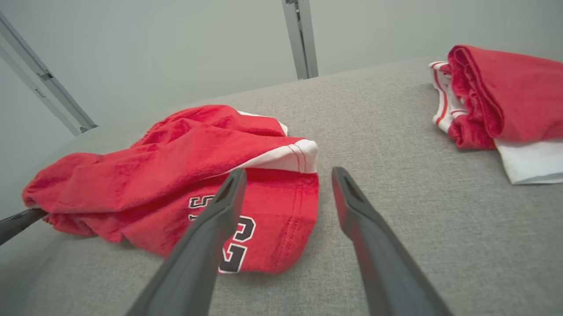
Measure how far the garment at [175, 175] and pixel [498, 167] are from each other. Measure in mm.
Around 266 millimeters.
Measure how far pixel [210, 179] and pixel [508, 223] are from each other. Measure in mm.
Around 219 millimeters.
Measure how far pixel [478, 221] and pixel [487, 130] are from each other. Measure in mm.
Around 84 millimeters.
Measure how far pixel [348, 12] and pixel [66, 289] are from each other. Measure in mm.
Around 789 millimeters.
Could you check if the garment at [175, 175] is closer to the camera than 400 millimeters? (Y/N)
Y.
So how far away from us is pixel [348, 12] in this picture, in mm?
Around 609 millimeters.
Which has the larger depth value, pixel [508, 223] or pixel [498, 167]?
Pixel [498, 167].
